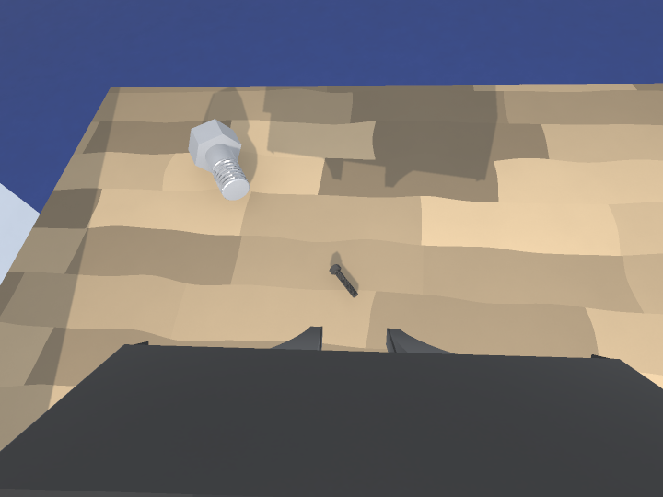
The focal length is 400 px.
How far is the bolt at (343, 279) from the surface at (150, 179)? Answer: A straight line from the bolt at (343, 279) to the surface at (150, 179) would be 17.3 centimetres long.
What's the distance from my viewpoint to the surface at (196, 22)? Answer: The z-distance from the camera to the surface at (196, 22) is 163.2 centimetres.
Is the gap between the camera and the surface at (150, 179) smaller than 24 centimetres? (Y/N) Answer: N.
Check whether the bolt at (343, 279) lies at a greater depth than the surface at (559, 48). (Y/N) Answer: N.
